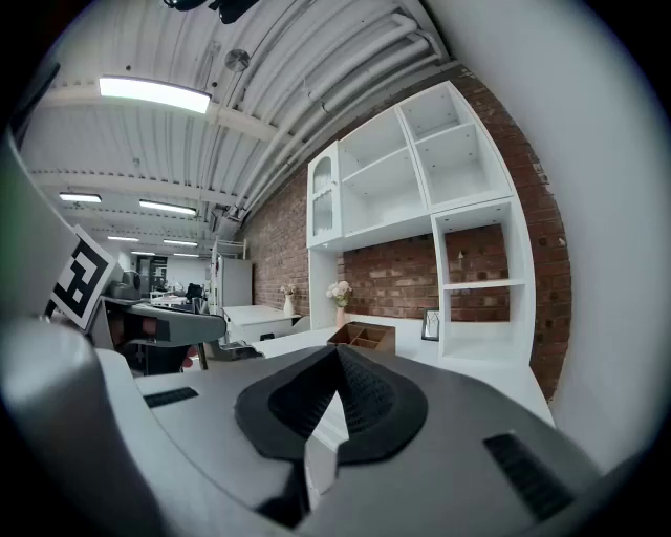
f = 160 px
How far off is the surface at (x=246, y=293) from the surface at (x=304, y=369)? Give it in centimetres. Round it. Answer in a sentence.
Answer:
The surface at (x=304, y=369) and the surface at (x=246, y=293) sit about 295cm from each other.
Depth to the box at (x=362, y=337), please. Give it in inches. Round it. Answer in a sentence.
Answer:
In camera coordinates, the box at (x=362, y=337) has a depth of 21in.
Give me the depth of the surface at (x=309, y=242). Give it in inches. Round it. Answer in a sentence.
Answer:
The distance between the lens and the surface at (x=309, y=242) is 38in.
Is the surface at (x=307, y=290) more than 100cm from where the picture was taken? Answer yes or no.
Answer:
Yes.
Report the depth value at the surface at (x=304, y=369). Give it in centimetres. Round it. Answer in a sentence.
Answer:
From the viewpoint of this photo, the surface at (x=304, y=369) is 8cm away.
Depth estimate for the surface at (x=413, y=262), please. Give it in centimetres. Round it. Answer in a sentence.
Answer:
In camera coordinates, the surface at (x=413, y=262) has a depth of 82cm.
